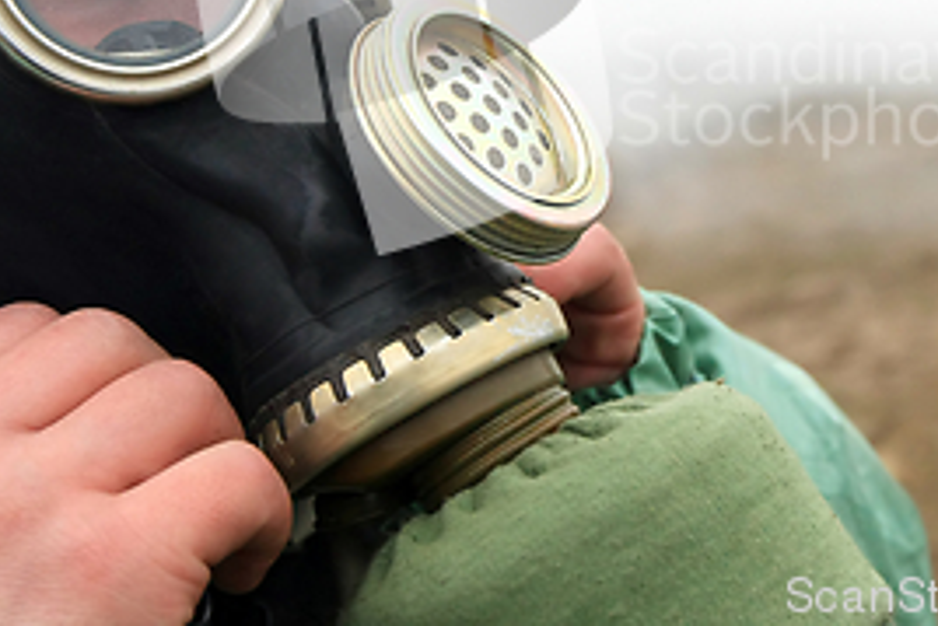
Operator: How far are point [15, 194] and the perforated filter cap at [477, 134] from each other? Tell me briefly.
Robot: Measured point to point, point [15, 194] and the perforated filter cap at [477, 134] are 9.4 cm apart.
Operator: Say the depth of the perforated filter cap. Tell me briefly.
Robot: The z-distance from the camera to the perforated filter cap is 43.1 cm.
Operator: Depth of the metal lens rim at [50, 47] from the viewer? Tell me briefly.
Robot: The depth of the metal lens rim at [50, 47] is 41.2 cm.
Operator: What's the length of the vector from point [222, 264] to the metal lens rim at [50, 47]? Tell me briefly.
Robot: Measured in 3D, the distance from point [222, 264] to the metal lens rim at [50, 47] is 5.5 cm.
